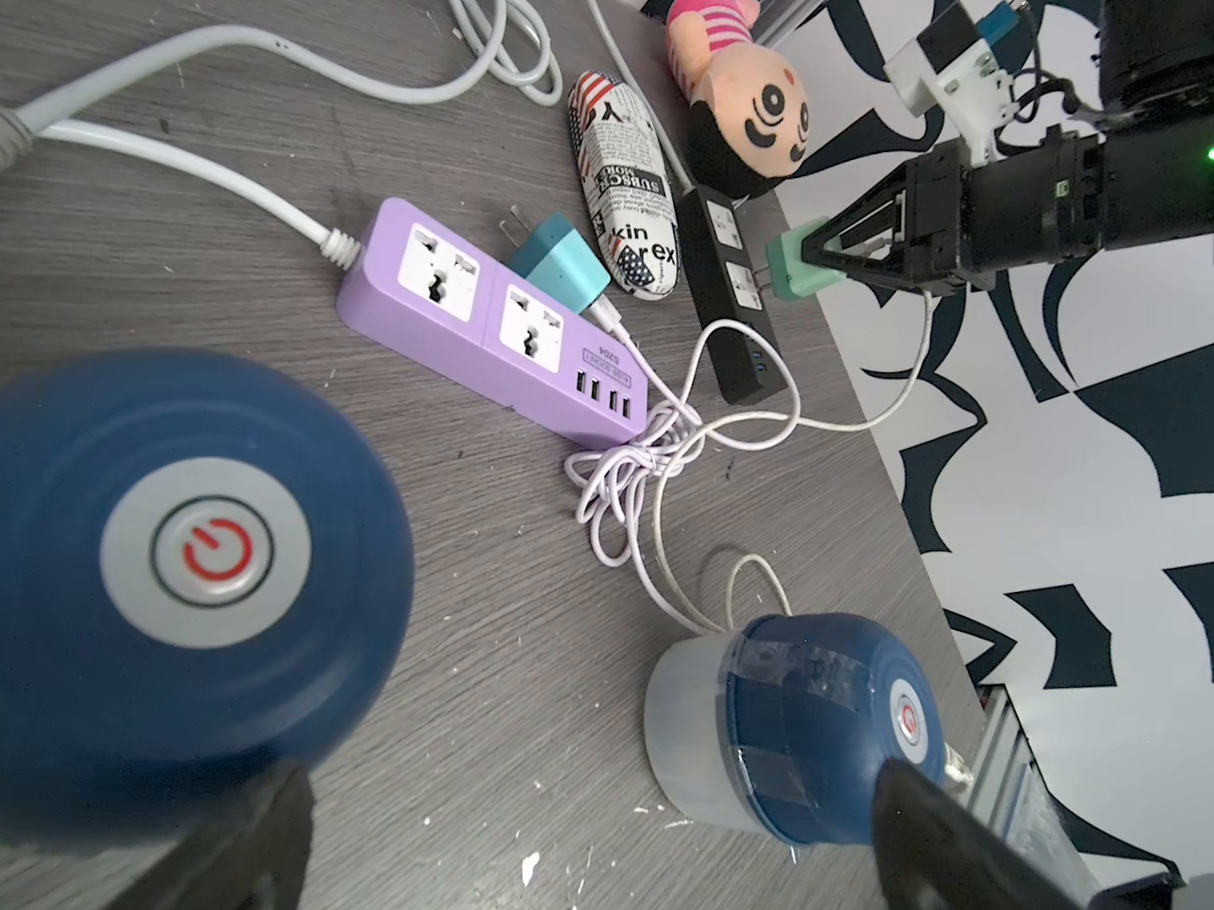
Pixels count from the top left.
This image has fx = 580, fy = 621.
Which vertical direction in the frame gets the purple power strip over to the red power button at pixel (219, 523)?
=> down
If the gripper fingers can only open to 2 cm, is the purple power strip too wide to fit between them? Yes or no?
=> Yes.
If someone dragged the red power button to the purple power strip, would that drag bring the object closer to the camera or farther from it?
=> farther
